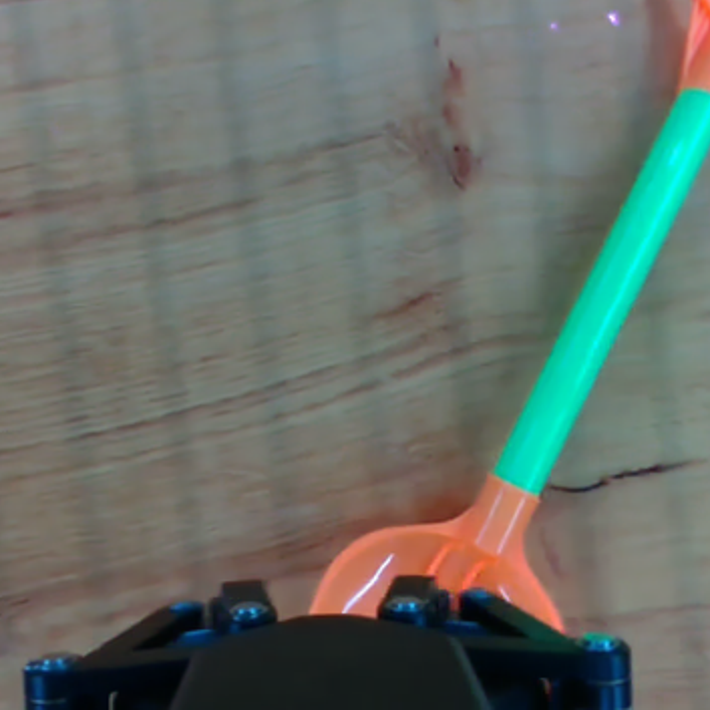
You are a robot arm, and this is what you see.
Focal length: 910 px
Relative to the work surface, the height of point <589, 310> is 0.033 m.
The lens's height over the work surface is 0.369 m.
